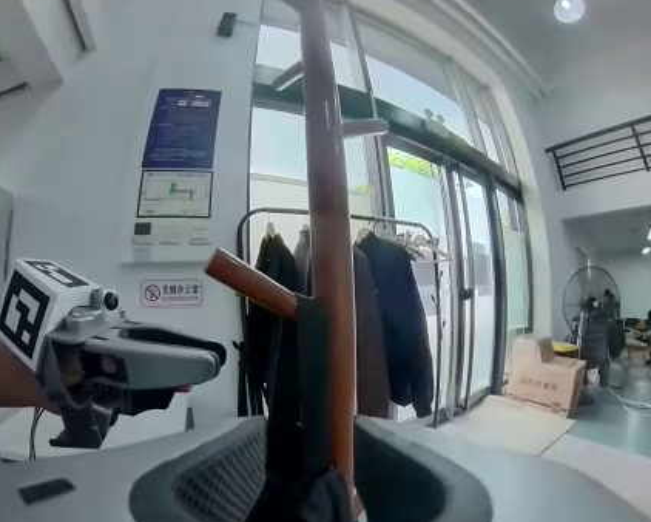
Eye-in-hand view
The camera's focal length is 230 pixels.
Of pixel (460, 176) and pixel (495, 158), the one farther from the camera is pixel (495, 158).
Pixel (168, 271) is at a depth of 0.79m.
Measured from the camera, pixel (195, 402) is 0.72m away.
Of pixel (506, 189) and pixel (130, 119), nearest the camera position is pixel (130, 119).
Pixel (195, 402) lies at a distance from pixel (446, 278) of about 1.90m.
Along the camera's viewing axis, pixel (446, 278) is 1.80m out.
